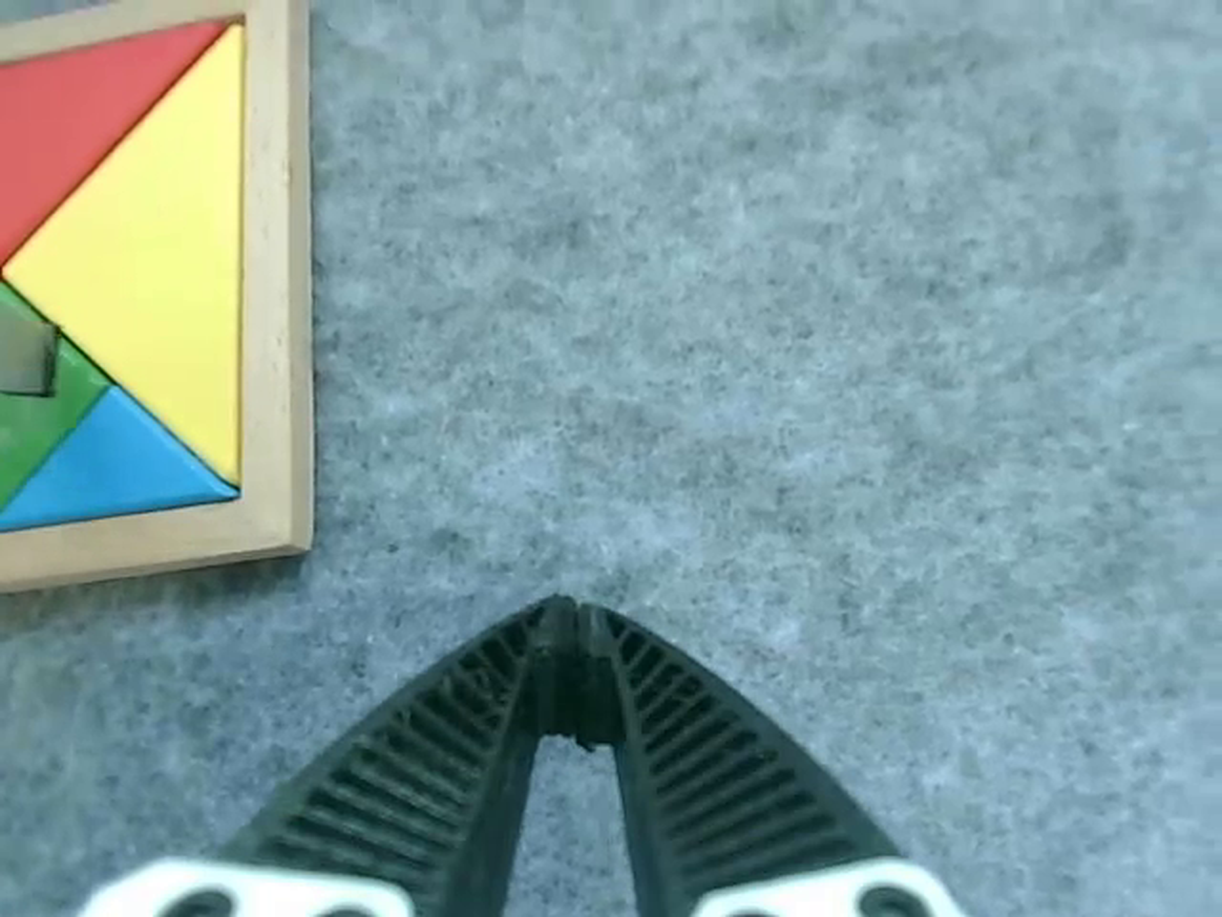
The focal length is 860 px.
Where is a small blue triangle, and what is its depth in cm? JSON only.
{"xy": [115, 469], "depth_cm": 15.3}
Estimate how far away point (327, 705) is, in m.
0.147
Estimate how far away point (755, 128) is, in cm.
16.1
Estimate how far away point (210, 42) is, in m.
0.172
